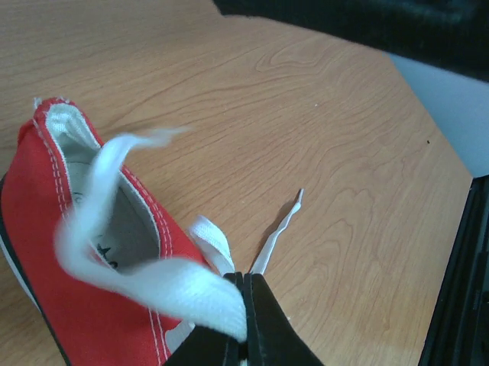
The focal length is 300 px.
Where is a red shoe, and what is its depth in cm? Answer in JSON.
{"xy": [116, 238], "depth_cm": 15.4}
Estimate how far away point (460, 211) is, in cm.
44.0
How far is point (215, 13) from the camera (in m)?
0.300
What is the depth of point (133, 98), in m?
0.215
